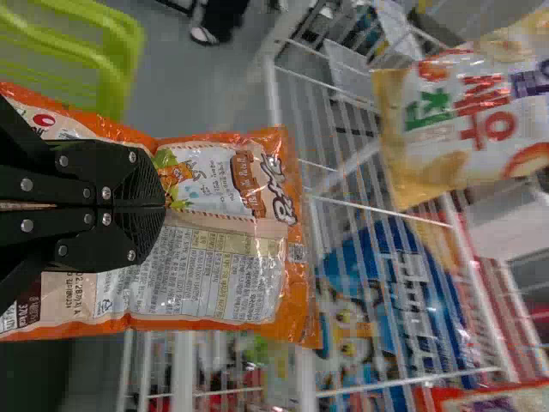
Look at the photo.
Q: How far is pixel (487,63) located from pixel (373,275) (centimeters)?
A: Best guess: 26.2 cm.
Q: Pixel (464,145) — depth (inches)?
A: Pixel (464,145) sits about 13.2 in away.
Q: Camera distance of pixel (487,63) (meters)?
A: 0.338 m.
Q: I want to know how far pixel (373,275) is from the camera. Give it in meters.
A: 0.417 m.
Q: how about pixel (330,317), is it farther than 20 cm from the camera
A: Yes
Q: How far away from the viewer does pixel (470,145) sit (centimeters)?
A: Maybe 33.2 cm.
